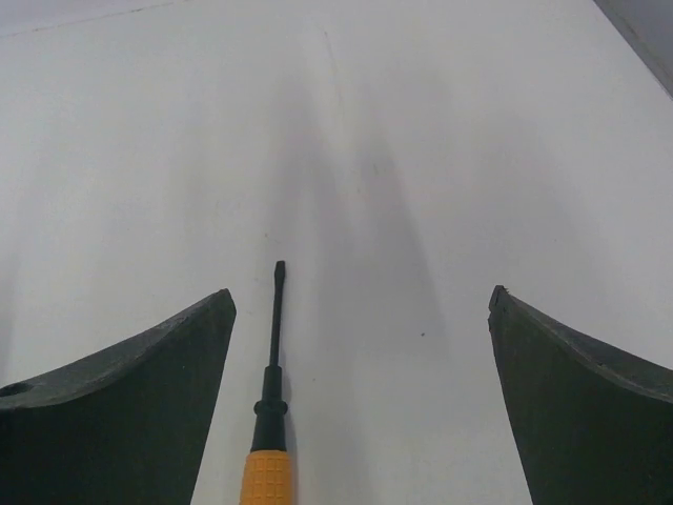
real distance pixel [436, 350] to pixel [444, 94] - 19.1 cm
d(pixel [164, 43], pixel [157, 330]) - 36.6 cm
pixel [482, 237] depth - 25.8 cm
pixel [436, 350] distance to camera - 22.8 cm
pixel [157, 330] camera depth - 11.0 cm
